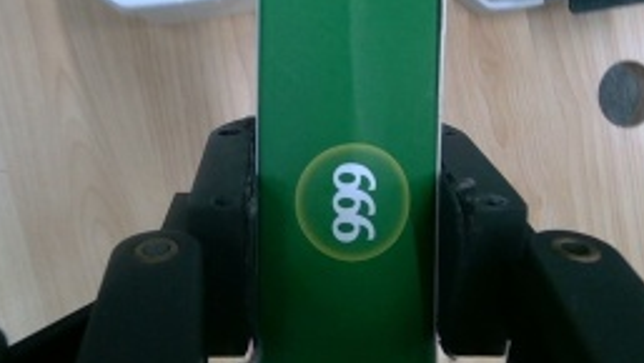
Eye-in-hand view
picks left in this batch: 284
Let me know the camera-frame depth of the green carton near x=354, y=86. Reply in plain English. The camera is separated from the green carton near x=354, y=86 by 3.2 inches.
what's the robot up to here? looks like gripping a green box
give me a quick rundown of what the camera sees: A green box with a round 999 logo sits between two black gripper fingers. Below is a light wood-grain surface with a dark round spot on the right. Some white objects are partly visible along the top edge.
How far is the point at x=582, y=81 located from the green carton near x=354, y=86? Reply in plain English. The green carton near x=354, y=86 lies at a distance from the point at x=582, y=81 of about 14.6 inches.
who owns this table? can't tell from the photo
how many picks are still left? 284 picks
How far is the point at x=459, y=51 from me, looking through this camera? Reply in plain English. The image puts the point at x=459, y=51 at a depth of 14.8 inches.
